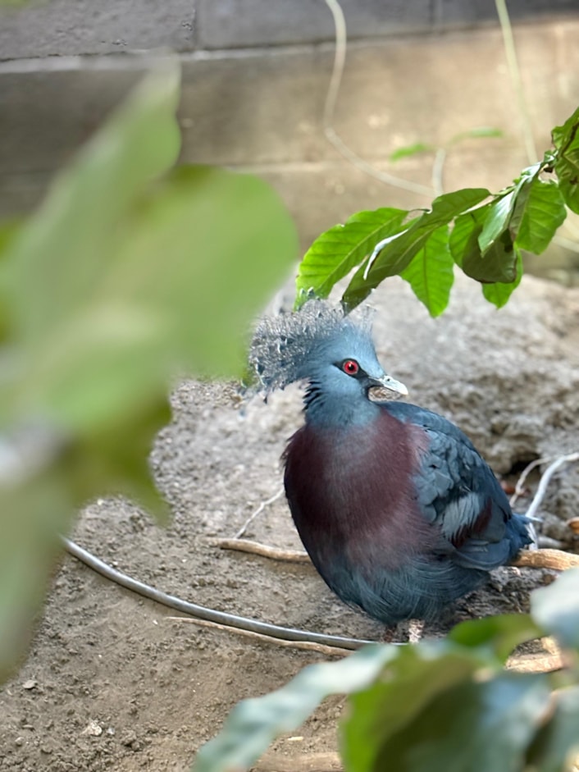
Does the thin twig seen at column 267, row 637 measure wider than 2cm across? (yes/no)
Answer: No.
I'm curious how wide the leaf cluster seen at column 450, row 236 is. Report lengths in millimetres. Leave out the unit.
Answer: 201
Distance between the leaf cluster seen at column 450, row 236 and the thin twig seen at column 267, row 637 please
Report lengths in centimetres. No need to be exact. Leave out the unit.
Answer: 59
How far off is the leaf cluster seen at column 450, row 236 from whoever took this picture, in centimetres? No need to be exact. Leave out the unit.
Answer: 148
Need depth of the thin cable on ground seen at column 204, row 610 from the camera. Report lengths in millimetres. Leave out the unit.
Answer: 1712
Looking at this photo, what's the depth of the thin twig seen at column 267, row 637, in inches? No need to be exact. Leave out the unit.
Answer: 66
